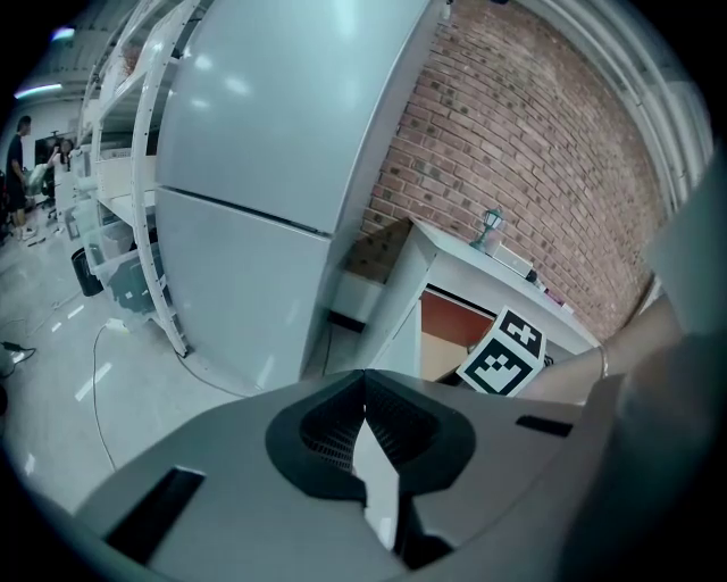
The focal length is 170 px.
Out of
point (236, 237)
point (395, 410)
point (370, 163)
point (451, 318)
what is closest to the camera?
point (395, 410)

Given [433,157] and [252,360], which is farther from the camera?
[433,157]

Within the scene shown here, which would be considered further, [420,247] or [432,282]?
[420,247]

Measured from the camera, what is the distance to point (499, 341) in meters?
0.14

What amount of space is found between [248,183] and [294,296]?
0.21 meters

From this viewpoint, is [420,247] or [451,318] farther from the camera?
[420,247]

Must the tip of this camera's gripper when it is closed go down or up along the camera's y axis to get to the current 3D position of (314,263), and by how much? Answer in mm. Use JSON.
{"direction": "up", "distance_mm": 97}

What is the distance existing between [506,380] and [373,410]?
142 mm

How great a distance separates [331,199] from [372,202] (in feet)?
2.02

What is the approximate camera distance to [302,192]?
224 millimetres

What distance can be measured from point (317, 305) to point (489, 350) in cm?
32.1

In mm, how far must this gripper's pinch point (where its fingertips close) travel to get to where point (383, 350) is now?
356

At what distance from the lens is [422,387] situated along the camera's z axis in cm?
7.4

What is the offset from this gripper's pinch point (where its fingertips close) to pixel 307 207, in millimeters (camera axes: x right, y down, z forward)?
(-89, -174, 124)

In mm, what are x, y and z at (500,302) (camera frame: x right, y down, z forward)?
(297, 29, 312)

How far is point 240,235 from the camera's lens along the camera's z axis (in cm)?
26.8

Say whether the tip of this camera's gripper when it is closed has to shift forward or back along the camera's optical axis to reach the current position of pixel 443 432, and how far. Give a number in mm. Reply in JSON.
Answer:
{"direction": "back", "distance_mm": 68}

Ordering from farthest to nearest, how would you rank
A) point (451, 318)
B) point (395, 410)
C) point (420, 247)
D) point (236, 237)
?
point (420, 247) → point (451, 318) → point (236, 237) → point (395, 410)

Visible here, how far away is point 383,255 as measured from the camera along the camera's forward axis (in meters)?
0.88

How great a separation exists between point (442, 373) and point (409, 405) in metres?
0.40

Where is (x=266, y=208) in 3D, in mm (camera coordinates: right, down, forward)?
(-152, -128, 239)

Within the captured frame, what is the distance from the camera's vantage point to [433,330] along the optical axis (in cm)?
43.8

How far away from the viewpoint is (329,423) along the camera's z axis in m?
0.07

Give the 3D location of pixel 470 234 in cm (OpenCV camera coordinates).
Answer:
(54.6, -27.5, 76.2)

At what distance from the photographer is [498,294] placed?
0.990ft

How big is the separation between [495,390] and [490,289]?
0.23 meters

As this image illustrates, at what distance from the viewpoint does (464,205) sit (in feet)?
2.30
